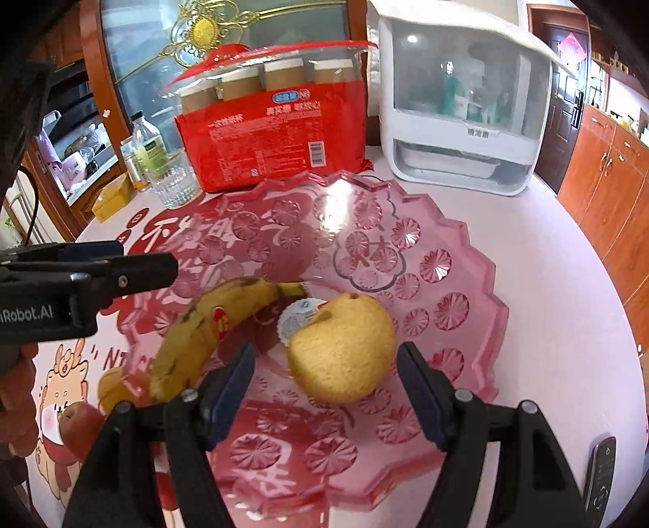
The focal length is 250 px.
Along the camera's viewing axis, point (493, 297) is 13.3 centimeters out.
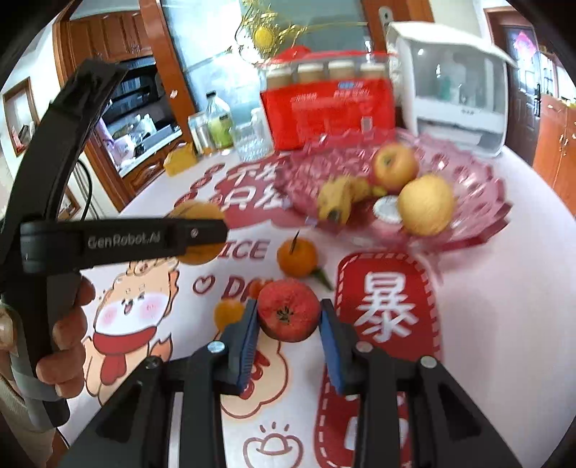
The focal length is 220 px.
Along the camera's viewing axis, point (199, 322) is 20.5 centimeters out.
